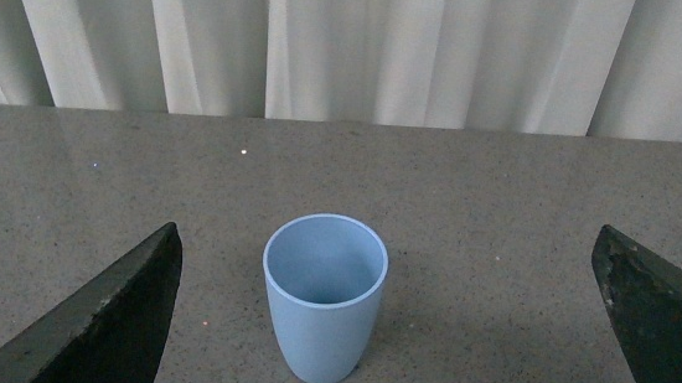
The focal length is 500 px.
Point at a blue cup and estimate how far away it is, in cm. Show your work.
Location: (325, 262)
Edges: (319, 215), (341, 378)
Apparent size = sqrt((341 - 319)**2 + (378 - 215)**2) = 164 px
Real size ~ 11.5 cm
Depth = focal length * real size / apparent size = 500 * 11.5 / 164 = 35.1 cm
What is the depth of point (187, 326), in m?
0.390
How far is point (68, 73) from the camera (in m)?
0.644
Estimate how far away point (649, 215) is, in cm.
52.4
